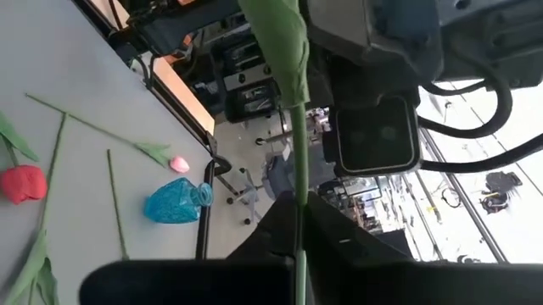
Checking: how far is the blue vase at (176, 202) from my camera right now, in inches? Roughly 19.5 inches from the viewpoint.
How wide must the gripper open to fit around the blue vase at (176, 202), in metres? 0.085 metres or so.
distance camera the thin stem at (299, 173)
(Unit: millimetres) Roughly 96 millimetres.
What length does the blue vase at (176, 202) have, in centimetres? Roughly 13.1 centimetres at its longest.
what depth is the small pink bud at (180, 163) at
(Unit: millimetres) Maybe 642 millimetres.
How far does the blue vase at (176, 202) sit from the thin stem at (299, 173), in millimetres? Around 446 millimetres, point to point.
